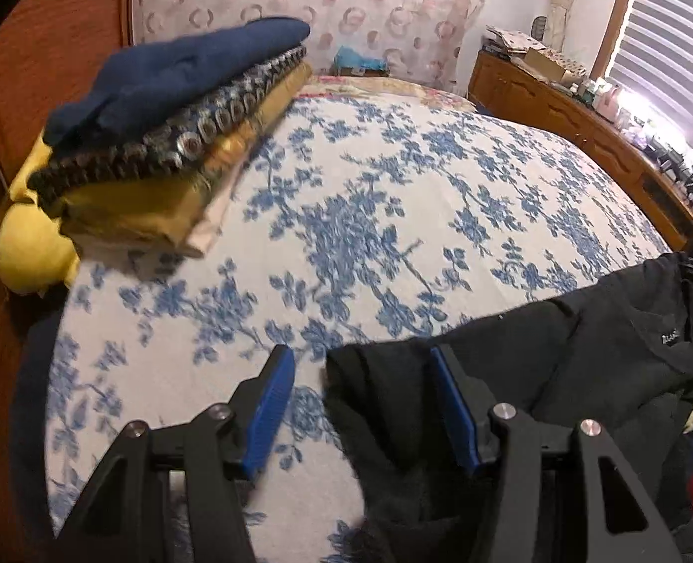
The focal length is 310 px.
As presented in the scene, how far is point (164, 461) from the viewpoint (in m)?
0.061

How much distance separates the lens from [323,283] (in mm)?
161

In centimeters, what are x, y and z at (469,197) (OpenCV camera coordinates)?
(10.1, -6.9, 23.2)

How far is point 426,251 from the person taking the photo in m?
0.186

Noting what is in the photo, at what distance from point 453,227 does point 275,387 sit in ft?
0.542

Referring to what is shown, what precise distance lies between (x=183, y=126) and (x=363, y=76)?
1.807 m

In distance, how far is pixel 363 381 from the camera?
0.402ft

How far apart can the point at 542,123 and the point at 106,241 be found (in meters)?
1.895

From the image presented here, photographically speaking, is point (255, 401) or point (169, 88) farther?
point (169, 88)

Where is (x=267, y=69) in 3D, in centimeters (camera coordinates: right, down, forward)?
(-7.0, -17.9, 20.7)

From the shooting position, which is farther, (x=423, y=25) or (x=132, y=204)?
(x=423, y=25)

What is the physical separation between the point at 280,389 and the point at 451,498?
79 mm

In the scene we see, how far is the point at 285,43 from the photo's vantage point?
0.235 meters

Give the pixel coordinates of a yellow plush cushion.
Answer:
(33, 250)

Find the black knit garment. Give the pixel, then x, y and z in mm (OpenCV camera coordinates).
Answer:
[541, 365], at (98, 44, 128)

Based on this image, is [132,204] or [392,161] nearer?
[132,204]

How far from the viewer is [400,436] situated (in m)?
0.109

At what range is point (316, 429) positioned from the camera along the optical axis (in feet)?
0.375

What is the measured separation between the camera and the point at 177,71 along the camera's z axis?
13.9 centimetres
